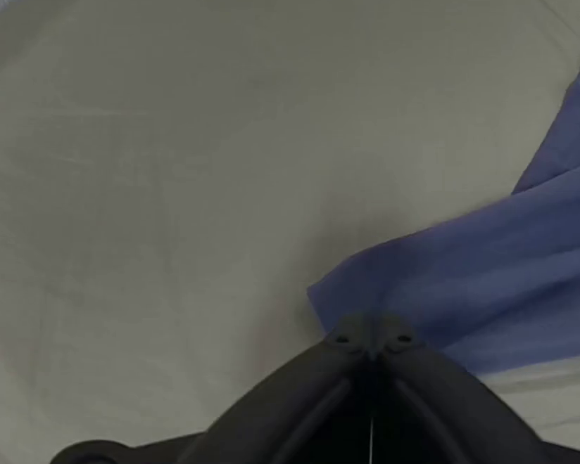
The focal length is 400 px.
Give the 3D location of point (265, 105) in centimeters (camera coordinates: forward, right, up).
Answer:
(27.8, -1.9, 8.9)

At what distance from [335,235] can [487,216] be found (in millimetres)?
83

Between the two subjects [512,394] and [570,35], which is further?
[570,35]

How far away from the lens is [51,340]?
209 mm

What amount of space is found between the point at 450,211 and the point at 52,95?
362 millimetres

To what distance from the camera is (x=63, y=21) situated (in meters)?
0.421

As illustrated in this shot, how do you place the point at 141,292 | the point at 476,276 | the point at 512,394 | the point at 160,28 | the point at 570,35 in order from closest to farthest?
the point at 512,394
the point at 476,276
the point at 141,292
the point at 570,35
the point at 160,28

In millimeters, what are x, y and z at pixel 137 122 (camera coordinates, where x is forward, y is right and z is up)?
(291, -120, 78)

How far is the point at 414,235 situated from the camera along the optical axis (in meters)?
0.203

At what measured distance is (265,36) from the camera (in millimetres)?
325

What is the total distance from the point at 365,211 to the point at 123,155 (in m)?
0.177

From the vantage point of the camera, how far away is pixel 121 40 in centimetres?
36.3

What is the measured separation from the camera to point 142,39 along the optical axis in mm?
357

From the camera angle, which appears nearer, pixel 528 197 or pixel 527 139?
pixel 528 197

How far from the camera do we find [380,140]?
24.4cm

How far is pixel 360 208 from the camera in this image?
222 mm

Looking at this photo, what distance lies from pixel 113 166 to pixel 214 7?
21.4cm

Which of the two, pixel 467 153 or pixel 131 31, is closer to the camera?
pixel 467 153

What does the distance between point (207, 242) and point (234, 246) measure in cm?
1.7

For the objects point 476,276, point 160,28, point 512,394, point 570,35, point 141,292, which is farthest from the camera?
point 160,28

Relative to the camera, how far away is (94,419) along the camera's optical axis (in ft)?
0.601

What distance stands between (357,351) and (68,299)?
196mm

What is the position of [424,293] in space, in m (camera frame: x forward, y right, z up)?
(0.182, 0.062, -0.031)
